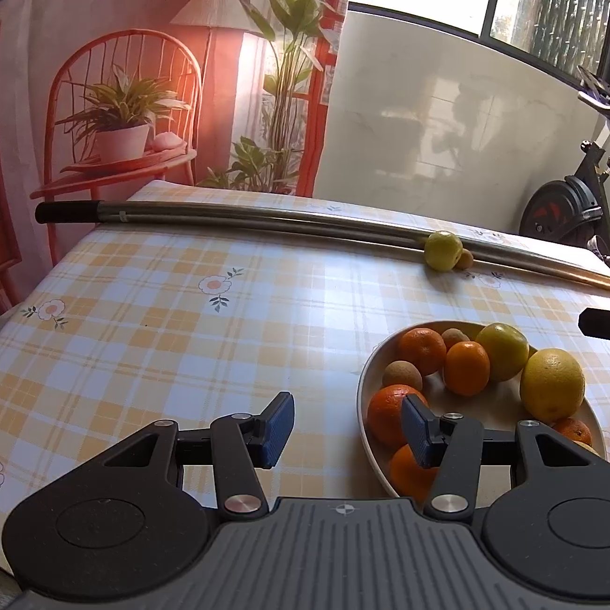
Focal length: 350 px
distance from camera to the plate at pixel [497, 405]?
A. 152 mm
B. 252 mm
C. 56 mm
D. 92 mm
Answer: B. 252 mm
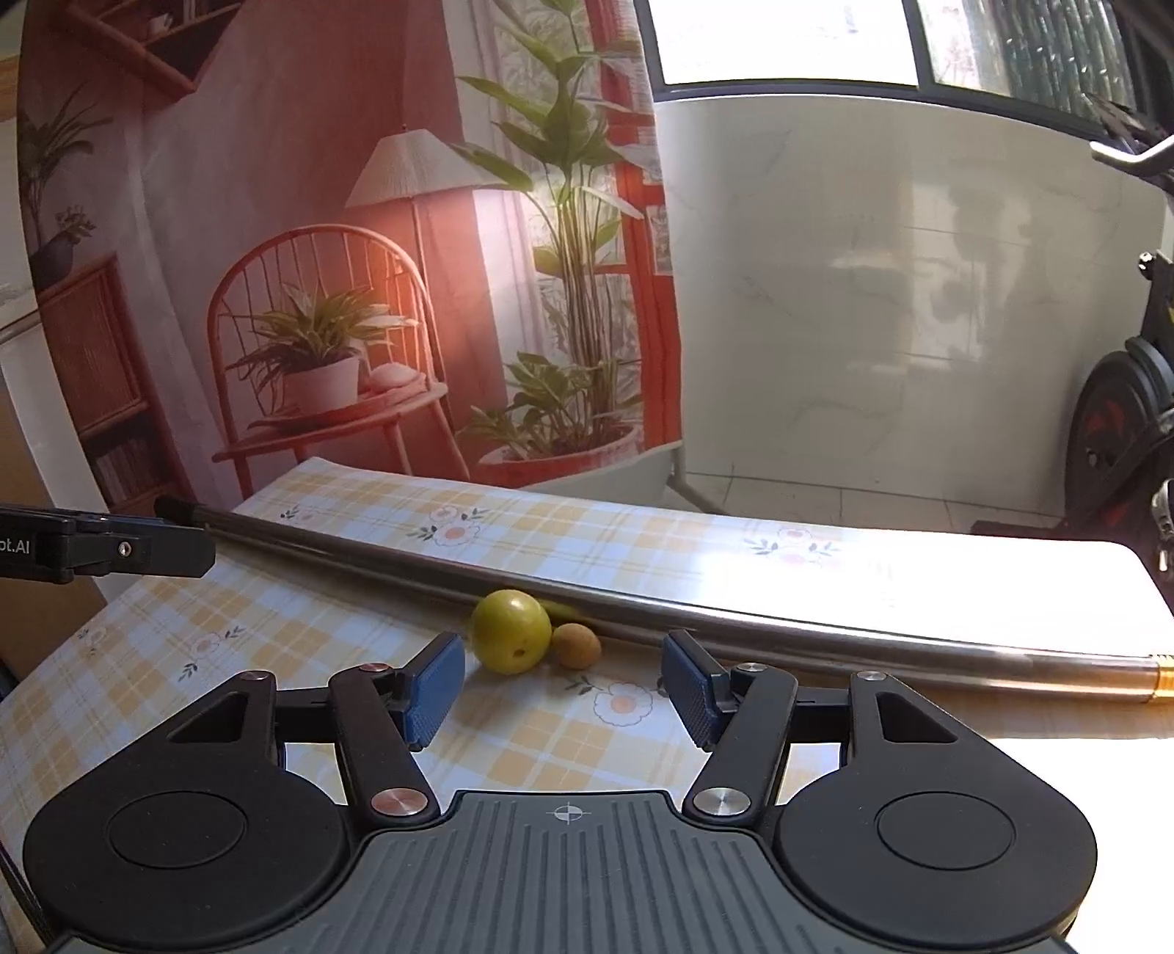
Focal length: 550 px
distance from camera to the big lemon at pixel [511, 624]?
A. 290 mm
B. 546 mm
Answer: A. 290 mm
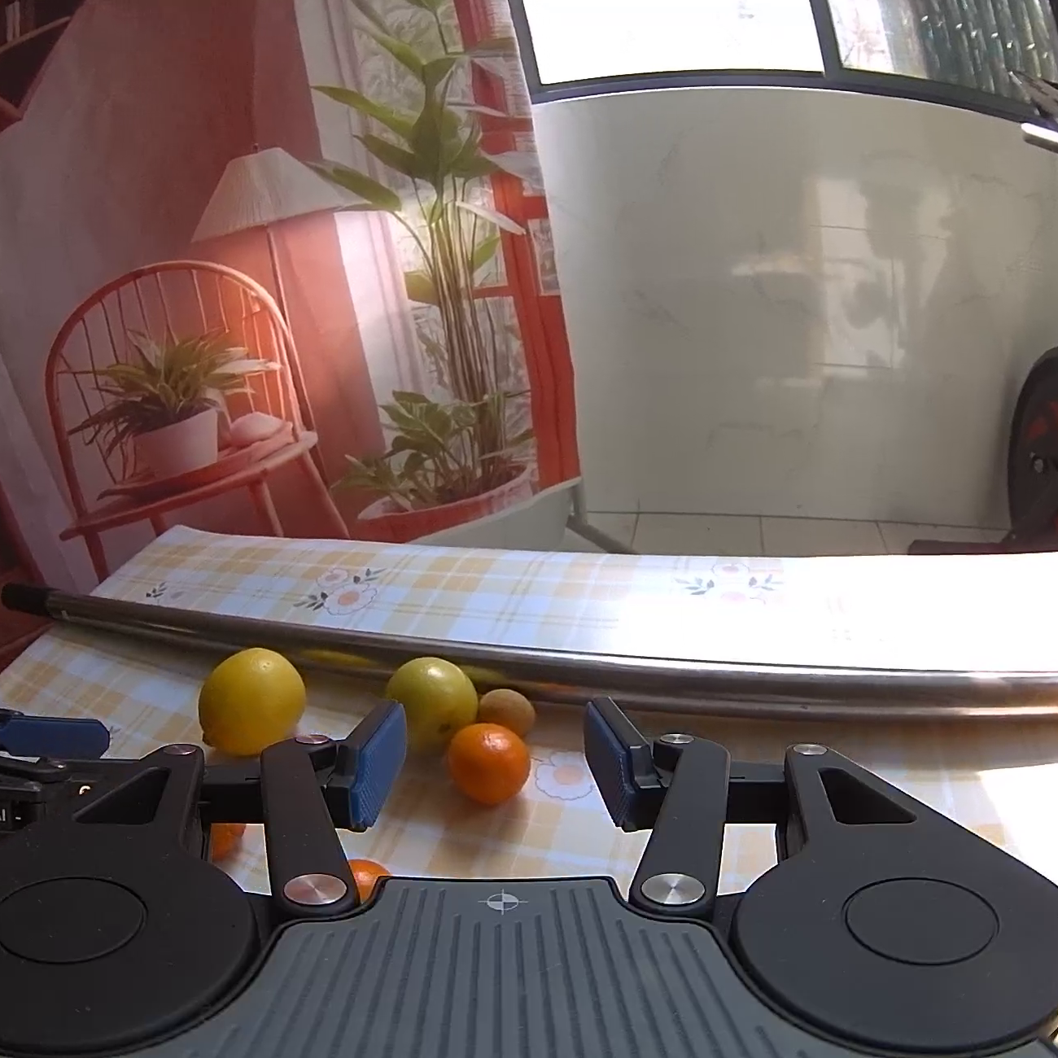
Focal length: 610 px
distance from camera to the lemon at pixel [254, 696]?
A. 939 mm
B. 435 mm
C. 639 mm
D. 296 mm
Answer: D. 296 mm
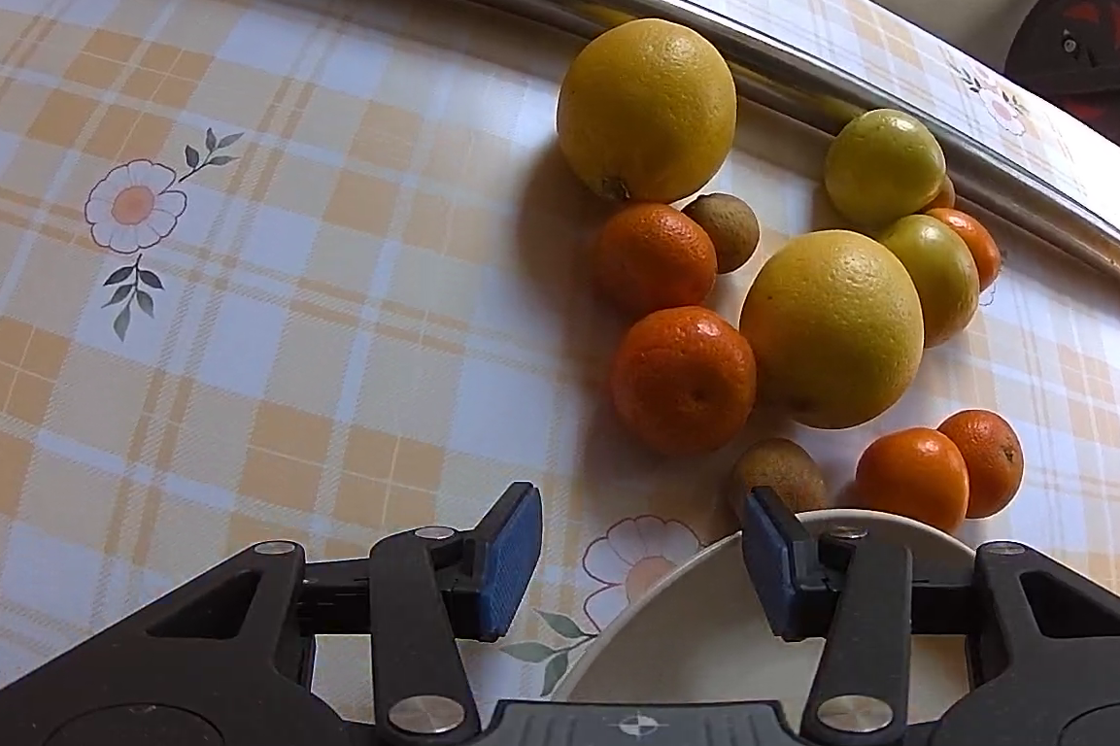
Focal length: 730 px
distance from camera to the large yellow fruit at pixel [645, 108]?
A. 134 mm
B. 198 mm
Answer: B. 198 mm
